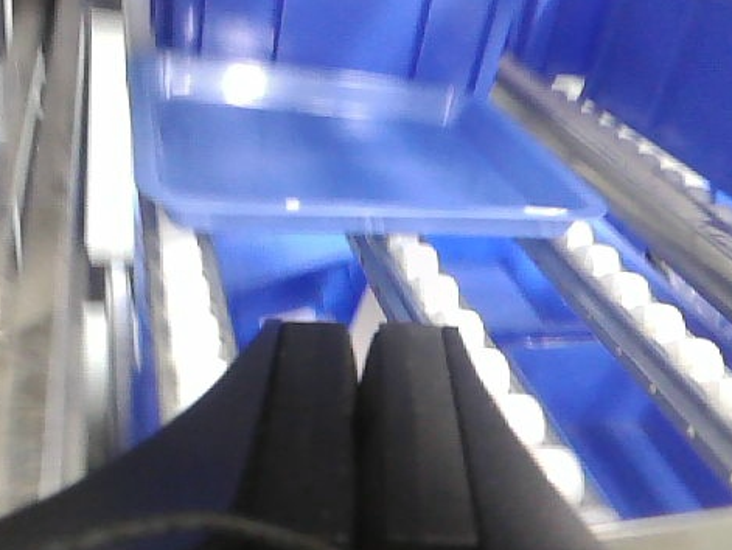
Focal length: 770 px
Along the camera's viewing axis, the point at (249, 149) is 0.597 m out.
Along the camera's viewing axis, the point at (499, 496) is 0.081 m out.
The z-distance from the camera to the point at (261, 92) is 0.664 m.
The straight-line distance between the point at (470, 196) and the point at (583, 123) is 0.211 m.
